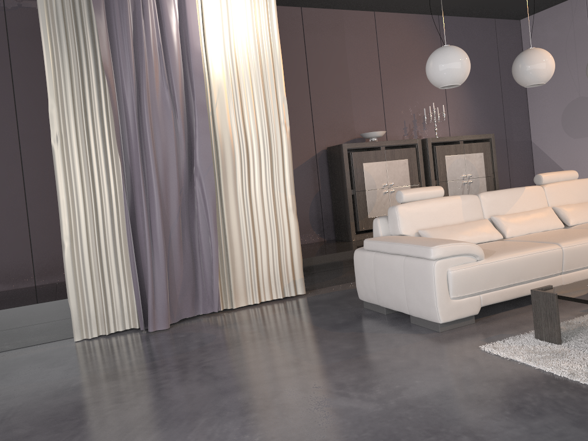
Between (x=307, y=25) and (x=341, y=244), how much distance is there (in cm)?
255

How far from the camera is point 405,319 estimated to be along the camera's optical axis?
342 centimetres

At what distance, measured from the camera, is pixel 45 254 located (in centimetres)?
468

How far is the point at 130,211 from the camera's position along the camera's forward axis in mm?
3809

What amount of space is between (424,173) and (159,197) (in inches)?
132

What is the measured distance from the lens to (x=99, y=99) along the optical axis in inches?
150

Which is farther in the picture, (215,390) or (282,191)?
(282,191)

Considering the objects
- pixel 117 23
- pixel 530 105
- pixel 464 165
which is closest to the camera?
pixel 117 23

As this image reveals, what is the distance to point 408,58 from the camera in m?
6.44

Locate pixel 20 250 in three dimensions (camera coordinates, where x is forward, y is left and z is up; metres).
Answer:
(4.60, 2.47, -0.50)

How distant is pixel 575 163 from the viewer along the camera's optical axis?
6.71m

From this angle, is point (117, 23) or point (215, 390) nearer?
point (215, 390)

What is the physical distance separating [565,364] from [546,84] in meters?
5.60

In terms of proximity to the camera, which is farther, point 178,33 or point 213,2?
point 213,2

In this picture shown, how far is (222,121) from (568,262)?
2.79 metres

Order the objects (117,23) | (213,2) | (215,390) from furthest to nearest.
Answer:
(213,2) > (117,23) > (215,390)

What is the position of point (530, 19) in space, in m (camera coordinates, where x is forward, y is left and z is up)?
(7.12, -3.31, 2.47)

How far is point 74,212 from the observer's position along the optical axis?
3727 mm

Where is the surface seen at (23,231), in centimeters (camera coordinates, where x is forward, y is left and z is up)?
(461, 245, -32)

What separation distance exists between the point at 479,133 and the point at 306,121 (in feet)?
8.52

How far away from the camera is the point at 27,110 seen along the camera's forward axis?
465 cm

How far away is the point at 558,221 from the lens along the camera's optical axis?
13.7 feet

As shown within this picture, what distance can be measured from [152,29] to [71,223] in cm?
156
